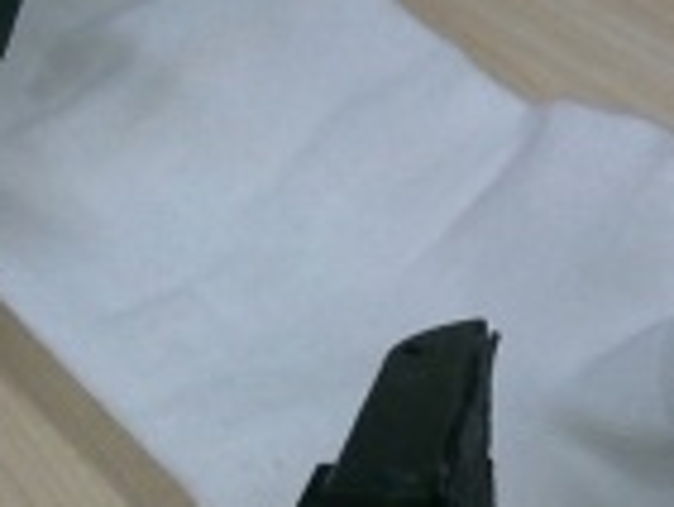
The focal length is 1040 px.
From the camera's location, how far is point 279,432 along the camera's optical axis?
4.97 inches

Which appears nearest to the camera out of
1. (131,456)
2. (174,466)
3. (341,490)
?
(341,490)

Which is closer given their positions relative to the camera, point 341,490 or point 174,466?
point 341,490

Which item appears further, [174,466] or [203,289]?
[203,289]

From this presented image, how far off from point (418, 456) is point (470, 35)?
132mm

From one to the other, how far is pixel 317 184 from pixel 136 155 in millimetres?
31

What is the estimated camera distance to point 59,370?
16.8cm

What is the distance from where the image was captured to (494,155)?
6.27 inches

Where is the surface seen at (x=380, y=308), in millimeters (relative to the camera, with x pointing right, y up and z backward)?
(6, -8, -144)

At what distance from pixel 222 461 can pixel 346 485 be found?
0.056 m

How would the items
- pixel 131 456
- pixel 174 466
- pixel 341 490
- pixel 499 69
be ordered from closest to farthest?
pixel 341 490
pixel 174 466
pixel 131 456
pixel 499 69

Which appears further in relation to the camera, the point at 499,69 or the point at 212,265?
the point at 499,69

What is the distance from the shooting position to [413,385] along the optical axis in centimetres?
8.4

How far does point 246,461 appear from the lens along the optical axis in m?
0.124

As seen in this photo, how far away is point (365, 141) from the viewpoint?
0.168 meters

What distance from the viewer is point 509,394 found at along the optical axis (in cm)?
12.2

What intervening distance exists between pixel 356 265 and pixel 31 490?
5.5cm

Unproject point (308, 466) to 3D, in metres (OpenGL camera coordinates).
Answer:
(-0.003, -0.024, -0.119)

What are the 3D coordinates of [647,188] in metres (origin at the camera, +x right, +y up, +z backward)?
(0.043, 0.009, -0.139)

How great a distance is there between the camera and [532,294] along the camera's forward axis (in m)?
0.139

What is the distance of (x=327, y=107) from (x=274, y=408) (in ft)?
0.199

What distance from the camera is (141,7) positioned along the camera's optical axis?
193 mm
